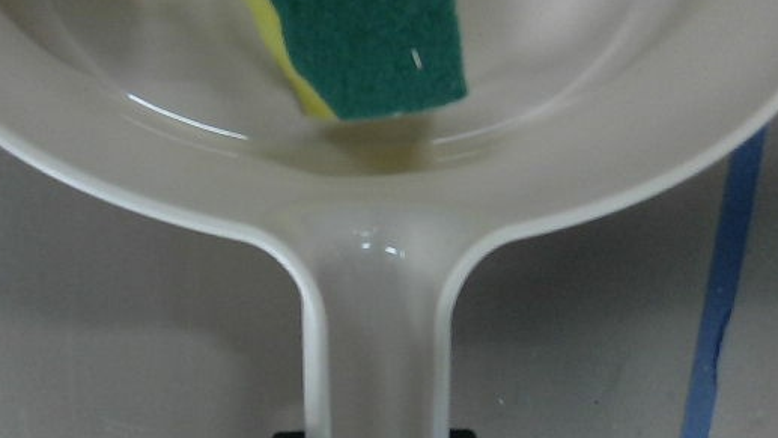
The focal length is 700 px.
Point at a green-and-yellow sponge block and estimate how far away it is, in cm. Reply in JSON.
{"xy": [357, 11], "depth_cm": 16.8}
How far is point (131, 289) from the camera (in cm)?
20.6
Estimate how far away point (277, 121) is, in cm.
18.8
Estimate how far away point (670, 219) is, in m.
0.211
